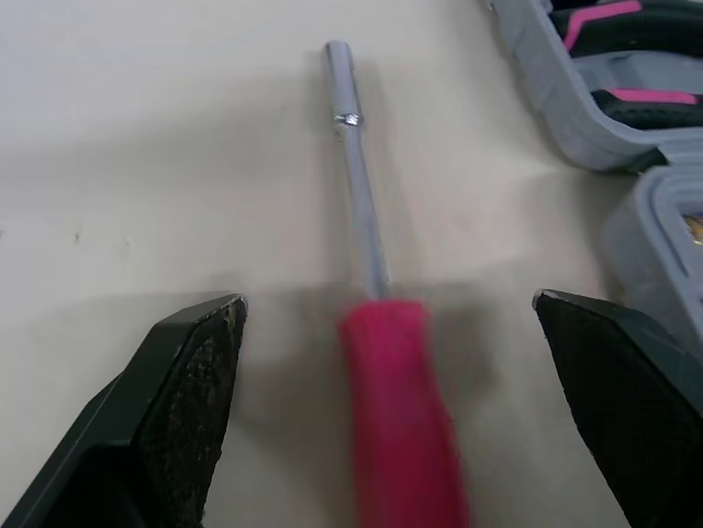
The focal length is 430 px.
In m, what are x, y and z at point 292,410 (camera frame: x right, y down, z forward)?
(-0.014, 0.032, 0.096)

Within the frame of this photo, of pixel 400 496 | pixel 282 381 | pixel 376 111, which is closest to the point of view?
pixel 400 496

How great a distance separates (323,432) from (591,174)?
10.5cm

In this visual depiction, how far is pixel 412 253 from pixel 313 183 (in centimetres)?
3.5

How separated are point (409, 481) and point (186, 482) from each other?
38mm

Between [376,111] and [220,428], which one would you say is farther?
[376,111]

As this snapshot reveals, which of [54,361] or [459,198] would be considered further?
[459,198]

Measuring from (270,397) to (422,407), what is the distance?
0.034m

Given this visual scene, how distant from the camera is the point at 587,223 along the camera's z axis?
12.0cm

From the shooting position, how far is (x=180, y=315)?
0.266ft

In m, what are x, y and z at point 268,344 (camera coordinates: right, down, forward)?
(-0.021, 0.018, 0.102)

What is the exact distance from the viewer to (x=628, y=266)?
10.4 cm

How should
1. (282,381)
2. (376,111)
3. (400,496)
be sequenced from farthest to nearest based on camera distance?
(376,111) → (282,381) → (400,496)

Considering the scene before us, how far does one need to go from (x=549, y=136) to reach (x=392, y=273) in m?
0.070

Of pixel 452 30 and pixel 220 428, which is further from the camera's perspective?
pixel 452 30

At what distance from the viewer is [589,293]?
0.112 meters

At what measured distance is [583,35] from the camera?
13.2 cm

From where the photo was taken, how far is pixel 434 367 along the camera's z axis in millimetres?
101

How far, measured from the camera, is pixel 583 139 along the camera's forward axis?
11.8 centimetres

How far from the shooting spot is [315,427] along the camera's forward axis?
95 millimetres

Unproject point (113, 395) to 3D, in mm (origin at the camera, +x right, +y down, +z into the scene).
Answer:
(-34, 18, 61)

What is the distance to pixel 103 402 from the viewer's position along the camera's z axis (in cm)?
6.0

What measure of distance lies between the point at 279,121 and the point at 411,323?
0.076 meters
